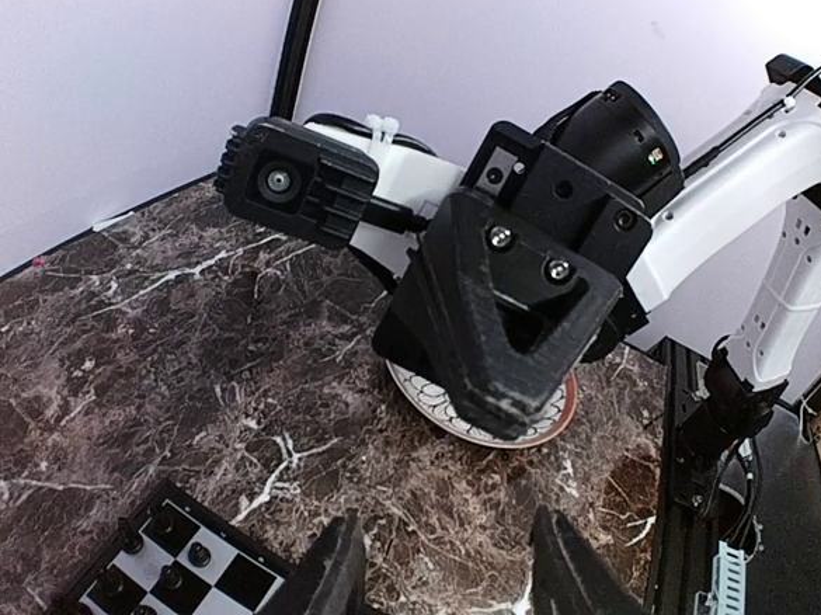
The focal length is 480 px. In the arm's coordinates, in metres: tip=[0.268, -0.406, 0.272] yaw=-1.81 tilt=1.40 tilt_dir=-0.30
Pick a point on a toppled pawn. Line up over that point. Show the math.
Toppled pawn: pixel (129, 538)
Where the gripper would land: below the picture
Gap right in the picture ≈ -0.140 m
Gap up in the picture ≈ 0.053 m
Picture right, in the arm's axes = (cos(yaw), sin(yaw)) = (cos(-1.81), sin(-1.81)) = (-0.237, -0.972)
Picture up, in the arm's axes = (-sin(yaw), cos(yaw)) = (0.972, -0.237)
Move = gap right * picture right + gap up * picture up = -0.140 * (-0.237, -0.972) + 0.053 * (0.972, -0.237) = (0.085, 0.124) m
New position = tip + move = (0.268, -0.406) + (0.085, 0.124) = (0.353, -0.282) m
Length of the move = sqrt(0.085^2 + 0.124^2) = 0.150 m
Already lined up (within 0.02 m)? 0.150 >= 0.02, so no
